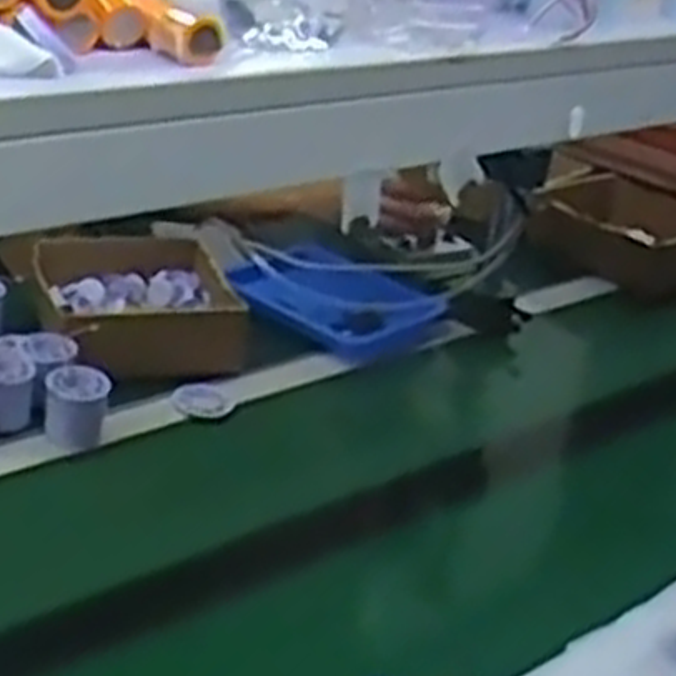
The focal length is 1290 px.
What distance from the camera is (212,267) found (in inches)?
54.64

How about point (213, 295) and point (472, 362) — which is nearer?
point (213, 295)

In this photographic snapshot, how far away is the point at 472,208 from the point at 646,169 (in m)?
0.551

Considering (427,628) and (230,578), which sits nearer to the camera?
(230,578)

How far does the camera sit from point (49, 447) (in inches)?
44.39

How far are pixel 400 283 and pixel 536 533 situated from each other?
14.17 inches

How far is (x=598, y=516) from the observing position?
5.392 ft

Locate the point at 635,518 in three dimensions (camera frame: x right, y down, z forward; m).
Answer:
(0.359, 0.216, 1.656)

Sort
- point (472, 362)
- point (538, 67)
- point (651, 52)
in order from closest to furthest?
point (538, 67)
point (651, 52)
point (472, 362)

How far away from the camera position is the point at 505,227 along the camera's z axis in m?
1.470

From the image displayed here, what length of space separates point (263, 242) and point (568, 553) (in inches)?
20.88

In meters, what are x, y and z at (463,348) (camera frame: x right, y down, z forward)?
(0.139, 0.010, 1.478)

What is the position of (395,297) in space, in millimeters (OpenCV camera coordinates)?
(63, -47, 1464)

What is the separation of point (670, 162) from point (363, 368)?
29.88 inches

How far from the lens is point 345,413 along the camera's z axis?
147.5cm

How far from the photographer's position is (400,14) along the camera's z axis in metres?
0.647

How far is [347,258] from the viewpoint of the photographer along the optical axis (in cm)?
149.5

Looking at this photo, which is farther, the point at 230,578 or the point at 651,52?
the point at 230,578

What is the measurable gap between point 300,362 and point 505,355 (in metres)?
0.261

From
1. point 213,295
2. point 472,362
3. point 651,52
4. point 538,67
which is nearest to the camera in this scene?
point 538,67

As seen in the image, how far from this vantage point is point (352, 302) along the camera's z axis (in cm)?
144.5

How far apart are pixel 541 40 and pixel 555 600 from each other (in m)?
1.036

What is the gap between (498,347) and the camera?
1474mm
